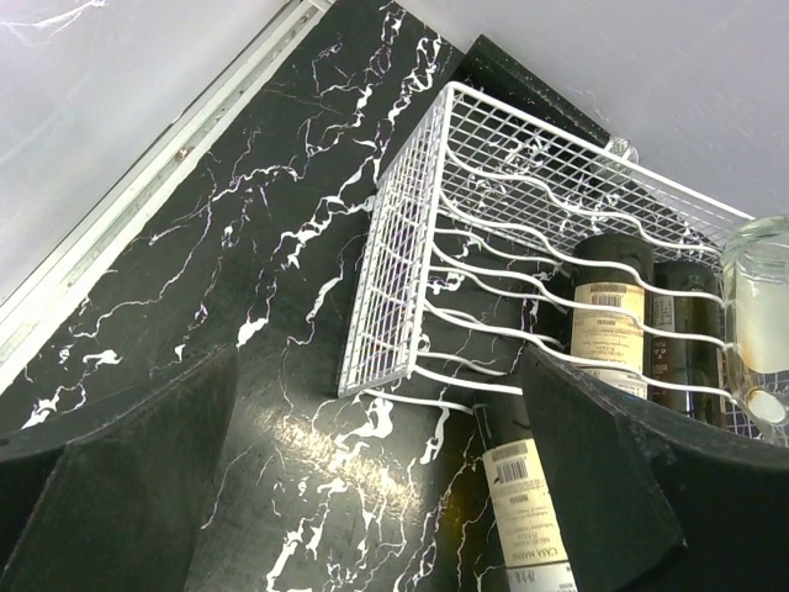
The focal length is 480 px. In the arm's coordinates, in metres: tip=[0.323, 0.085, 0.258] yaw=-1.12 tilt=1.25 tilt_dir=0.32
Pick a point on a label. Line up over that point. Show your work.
Label: at (604, 336)
Going straight down, the gripper lands at: (264, 426)
Gap right in the image ≈ 0.263 m
Gap up in the image ≈ 0.078 m
Image right, in the arm's axes = (cos(yaw), sin(yaw)) = (cos(-1.12), sin(-1.12)) = (0.436, -0.900)
Image up, in the arm's axes = (-sin(yaw), cos(yaw)) = (0.900, 0.436)
Move = gap right × image right + gap up × image up = 0.263 × (0.436, -0.900) + 0.078 × (0.900, 0.436) = (0.185, -0.203) m
Target = tip + move = (0.323, 0.085) + (0.185, -0.203) = (0.508, -0.118) m
Distance to move = √(0.185² + (-0.203)²) = 0.275 m
Already lined up (within 0.02 m)? 0.275 ≥ 0.02, so no
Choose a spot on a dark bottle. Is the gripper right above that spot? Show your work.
Dark bottle: at (681, 360)
Going straight down, the gripper lands at: (264, 426)
Gap right in the image ≈ 0.328 m
Gap up in the image ≈ 0.059 m
Image right, in the arm's axes = (cos(yaw), sin(yaw)) = (cos(-1.12), sin(-1.12)) = (0.436, -0.900)
Image up, in the arm's axes = (-sin(yaw), cos(yaw)) = (0.900, 0.436)
Move = gap right × image right + gap up × image up = 0.328 × (0.436, -0.900) + 0.059 × (0.900, 0.436) = (0.196, -0.269) m
Target = tip + move = (0.323, 0.085) + (0.196, -0.269) = (0.519, -0.184) m
Distance to move = √(0.196² + (-0.269)²) = 0.333 m
Lined up (within 0.02 m)? 0.333 ≥ 0.02, so no
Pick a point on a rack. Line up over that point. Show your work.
Rack: at (486, 178)
Going straight down, the gripper lands at: (264, 426)
Gap right in the image ≈ 0.205 m
Gap up in the image ≈ 0.262 m
Image right, in the arm's axes = (cos(yaw), sin(yaw)) = (cos(-1.12), sin(-1.12)) = (0.436, -0.900)
Image up, in the arm's axes = (-sin(yaw), cos(yaw)) = (0.900, 0.436)
Move = gap right × image right + gap up × image up = 0.205 × (0.436, -0.900) + 0.262 × (0.900, 0.436) = (0.325, -0.070) m
Target = tip + move = (0.323, 0.085) + (0.325, -0.070) = (0.648, 0.015) m
Distance to move = √(0.325² + (-0.070)²) = 0.332 m
Already lined up (within 0.02 m)? 0.332 ≥ 0.02, so no
